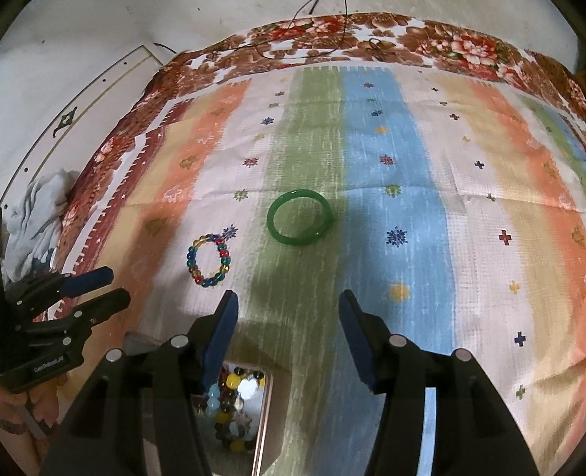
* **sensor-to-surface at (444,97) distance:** 332 mm
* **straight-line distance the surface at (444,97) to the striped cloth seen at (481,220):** 301 mm
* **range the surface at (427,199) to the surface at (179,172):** 384 mm
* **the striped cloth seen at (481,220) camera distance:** 208 mm
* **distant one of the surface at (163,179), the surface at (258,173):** the surface at (163,179)
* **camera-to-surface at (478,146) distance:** 258 mm
